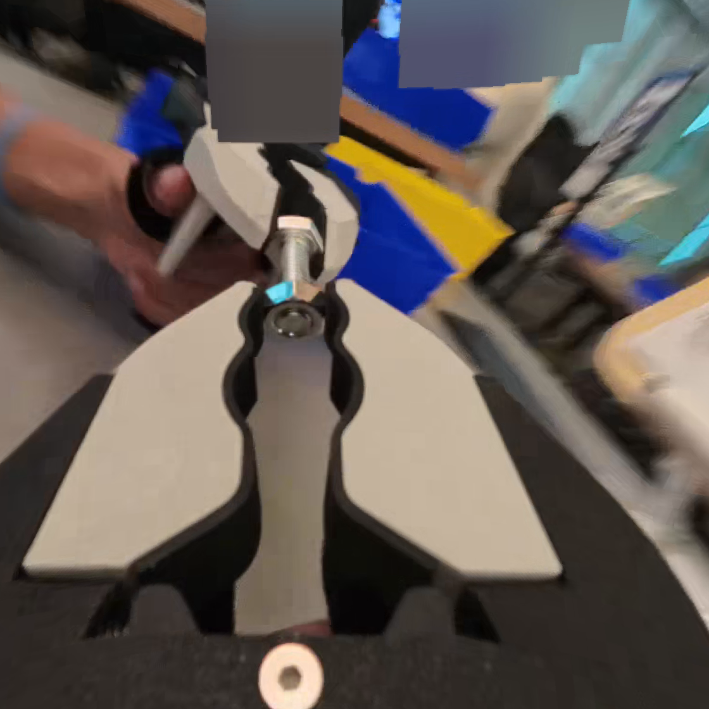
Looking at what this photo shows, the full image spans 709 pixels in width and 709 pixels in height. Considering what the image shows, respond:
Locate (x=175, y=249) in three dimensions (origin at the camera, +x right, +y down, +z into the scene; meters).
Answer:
(-0.067, -0.039, 0.180)

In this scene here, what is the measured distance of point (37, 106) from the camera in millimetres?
501

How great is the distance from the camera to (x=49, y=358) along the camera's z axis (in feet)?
0.864

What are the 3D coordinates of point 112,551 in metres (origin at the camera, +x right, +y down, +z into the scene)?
(-0.031, 0.025, 0.063)

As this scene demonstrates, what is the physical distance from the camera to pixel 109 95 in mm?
794

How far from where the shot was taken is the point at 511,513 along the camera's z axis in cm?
7.4

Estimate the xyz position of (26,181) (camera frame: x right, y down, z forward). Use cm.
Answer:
(-20.1, -10.6, 28.4)

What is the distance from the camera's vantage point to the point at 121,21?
0.704 metres

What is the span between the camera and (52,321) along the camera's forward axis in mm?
284

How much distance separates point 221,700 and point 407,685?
0.018 metres

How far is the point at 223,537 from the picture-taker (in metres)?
0.069

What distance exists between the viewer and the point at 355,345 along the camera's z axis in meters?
0.103

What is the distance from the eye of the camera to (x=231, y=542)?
0.232 ft
